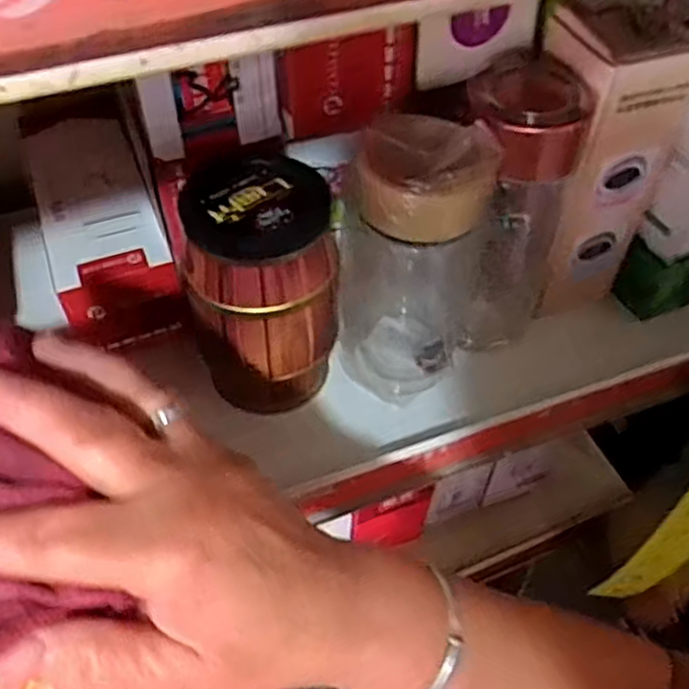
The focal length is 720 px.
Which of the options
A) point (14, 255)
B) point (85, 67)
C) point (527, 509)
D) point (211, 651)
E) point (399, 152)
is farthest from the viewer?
point (527, 509)

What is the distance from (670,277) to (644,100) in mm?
142

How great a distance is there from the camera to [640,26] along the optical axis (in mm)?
367

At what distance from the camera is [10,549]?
203 millimetres

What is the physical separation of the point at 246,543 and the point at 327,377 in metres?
0.24

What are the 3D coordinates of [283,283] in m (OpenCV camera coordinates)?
(-0.030, -0.030, 0.353)

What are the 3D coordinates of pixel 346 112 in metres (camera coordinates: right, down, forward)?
(0.001, -0.123, 0.381)

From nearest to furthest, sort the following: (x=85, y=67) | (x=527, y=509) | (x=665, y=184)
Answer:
(x=85, y=67)
(x=665, y=184)
(x=527, y=509)

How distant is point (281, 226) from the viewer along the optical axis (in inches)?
13.76

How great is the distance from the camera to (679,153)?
40.4cm

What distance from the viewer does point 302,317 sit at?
37.3 centimetres

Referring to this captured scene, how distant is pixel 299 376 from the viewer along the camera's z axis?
0.41 m

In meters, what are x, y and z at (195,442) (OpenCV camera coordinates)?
(-0.052, 0.034, 0.249)

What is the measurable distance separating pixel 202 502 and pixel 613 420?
63.7cm

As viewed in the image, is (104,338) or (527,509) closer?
(104,338)

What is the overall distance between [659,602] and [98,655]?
55.9 cm

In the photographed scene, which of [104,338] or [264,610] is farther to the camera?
[104,338]

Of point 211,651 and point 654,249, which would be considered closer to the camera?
point 211,651

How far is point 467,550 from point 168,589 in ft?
2.00

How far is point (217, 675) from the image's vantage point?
21.8 cm

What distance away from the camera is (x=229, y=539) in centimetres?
22.2

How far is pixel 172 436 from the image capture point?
24.6 centimetres

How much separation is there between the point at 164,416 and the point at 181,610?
0.07 metres
